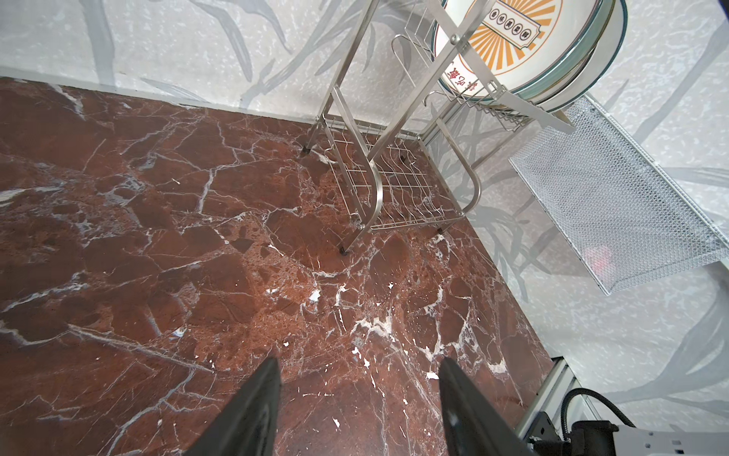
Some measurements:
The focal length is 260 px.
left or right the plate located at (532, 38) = right
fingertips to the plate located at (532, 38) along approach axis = 12.8 in
